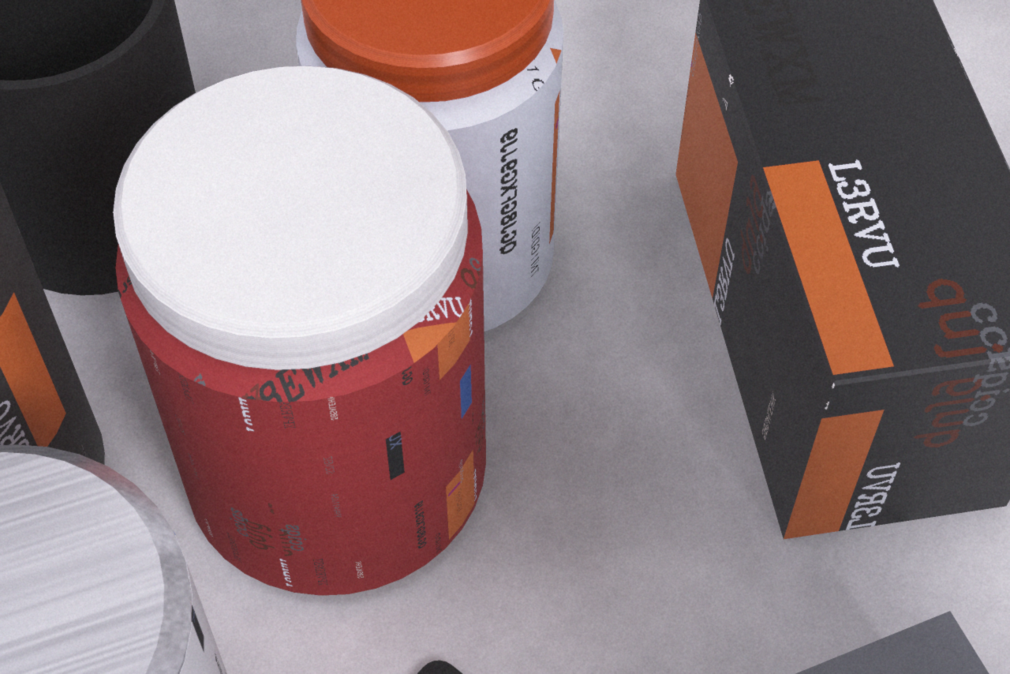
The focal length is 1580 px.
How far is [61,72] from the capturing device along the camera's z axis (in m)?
0.46

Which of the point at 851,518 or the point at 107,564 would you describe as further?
the point at 851,518

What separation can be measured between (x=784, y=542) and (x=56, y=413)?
183mm

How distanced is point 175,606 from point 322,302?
6.5cm

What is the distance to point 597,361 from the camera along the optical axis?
435 mm

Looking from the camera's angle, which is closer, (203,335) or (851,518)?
(203,335)

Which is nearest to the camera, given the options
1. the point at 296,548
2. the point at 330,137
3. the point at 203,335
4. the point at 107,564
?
the point at 107,564

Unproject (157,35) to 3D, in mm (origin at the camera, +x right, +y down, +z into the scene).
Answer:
(-87, -75, 395)

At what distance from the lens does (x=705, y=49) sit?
416mm

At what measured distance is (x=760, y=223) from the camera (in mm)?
385

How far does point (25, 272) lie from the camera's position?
343mm

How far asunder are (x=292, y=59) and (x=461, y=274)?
0.641ft

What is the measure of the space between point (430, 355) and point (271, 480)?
4.9 cm

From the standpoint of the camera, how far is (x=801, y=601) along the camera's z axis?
1.293 ft

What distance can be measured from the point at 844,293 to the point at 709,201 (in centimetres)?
8.4

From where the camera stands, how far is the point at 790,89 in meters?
0.39

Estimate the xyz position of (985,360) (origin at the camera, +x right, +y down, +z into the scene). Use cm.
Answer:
(10.6, 0.5, 34.7)

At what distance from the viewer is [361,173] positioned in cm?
32.3

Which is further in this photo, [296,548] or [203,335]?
[296,548]

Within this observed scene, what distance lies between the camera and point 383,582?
0.39m

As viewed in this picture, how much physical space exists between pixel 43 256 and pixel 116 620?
0.19 meters

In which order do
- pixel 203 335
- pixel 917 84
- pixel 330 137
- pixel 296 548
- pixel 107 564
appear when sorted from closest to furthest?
pixel 107 564
pixel 203 335
pixel 330 137
pixel 296 548
pixel 917 84

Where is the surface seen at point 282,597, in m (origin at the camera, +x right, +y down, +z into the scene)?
(-0.056, 0.065, 0.395)
